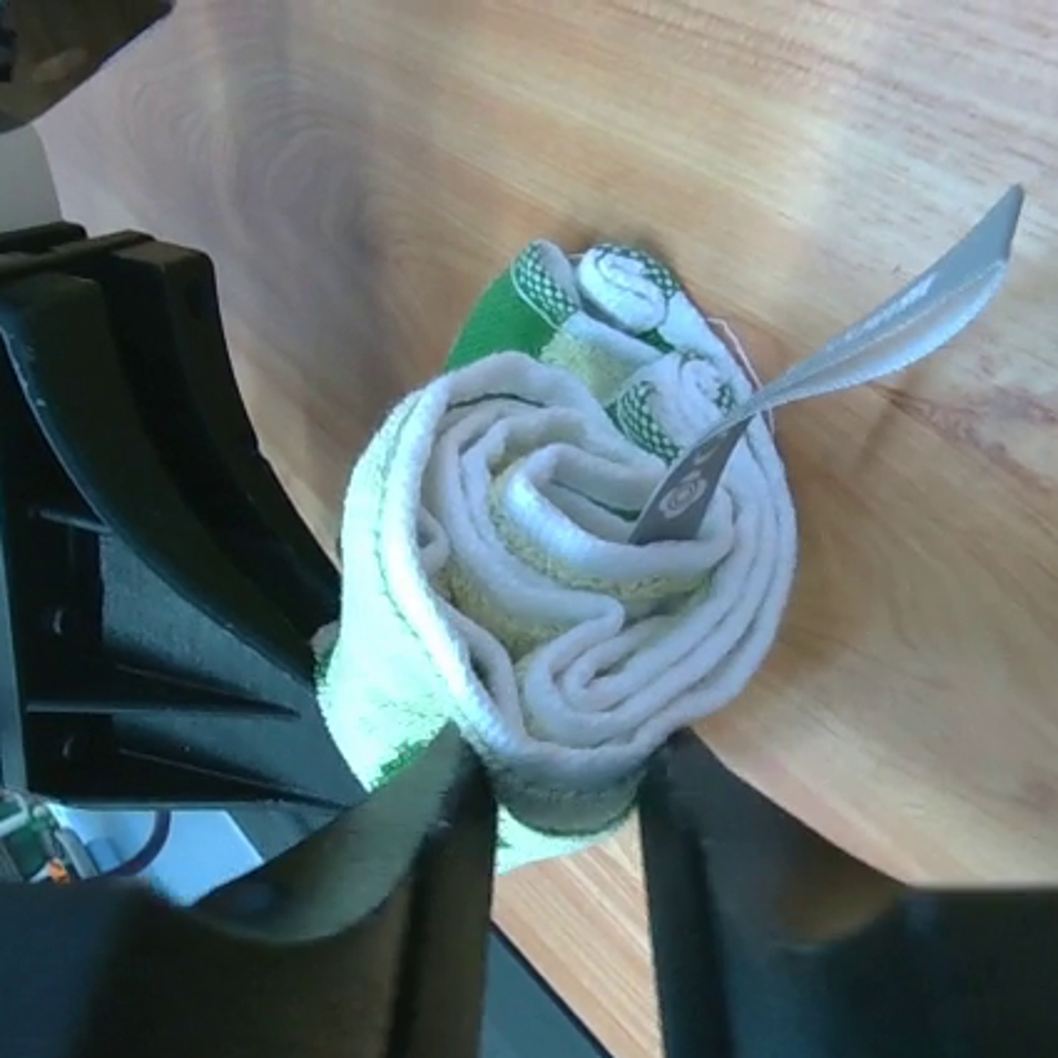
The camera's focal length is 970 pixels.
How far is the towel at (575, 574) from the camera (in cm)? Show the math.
True size ≈ 5.9 cm
Edge pixels: (384, 424), (733, 697)
Size in the image = √((733 − 384)² + (697 − 424)²) = 443 px
Distance = focal length × true size ÷ size in the image = 970 × 5.9 ÷ 443 = 12.9 cm
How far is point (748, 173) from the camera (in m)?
0.129
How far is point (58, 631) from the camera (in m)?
0.174
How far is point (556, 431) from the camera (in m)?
0.134
